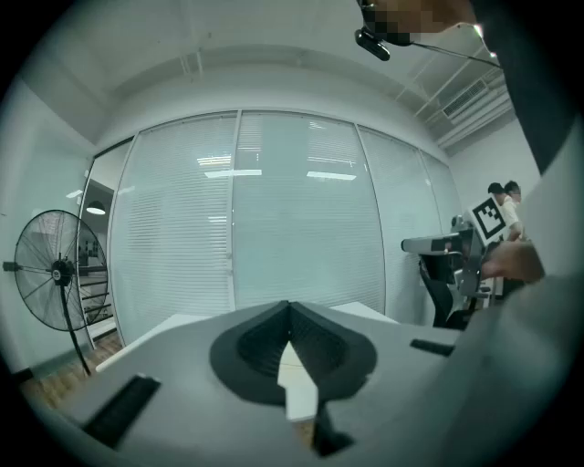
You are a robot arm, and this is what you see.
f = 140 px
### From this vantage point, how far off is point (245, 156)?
approximately 34.3 inches

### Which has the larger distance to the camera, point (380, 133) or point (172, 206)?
point (380, 133)

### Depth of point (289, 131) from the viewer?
approximately 38.2 inches

